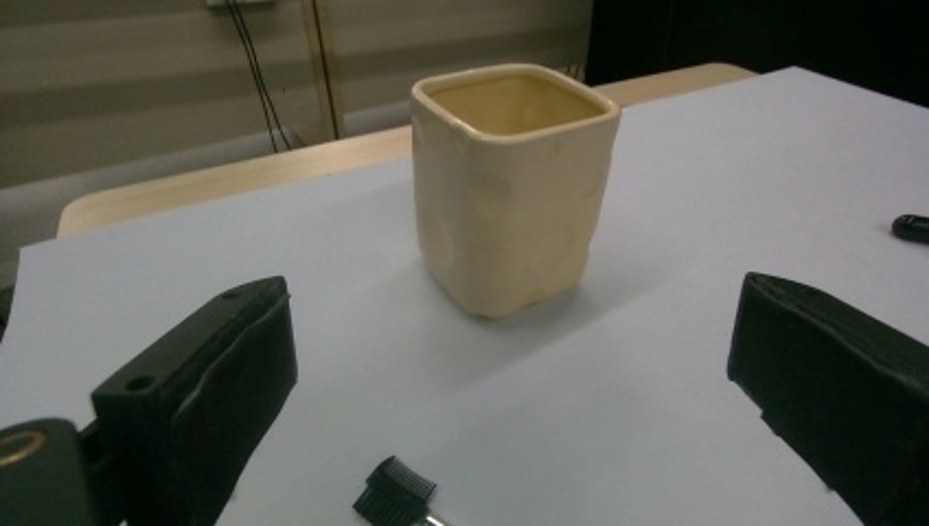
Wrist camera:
Need to know the nearer one: the small brush or the cup.
The small brush.
Would you say the cup is wider than 7 centimetres? Return a boolean.
True
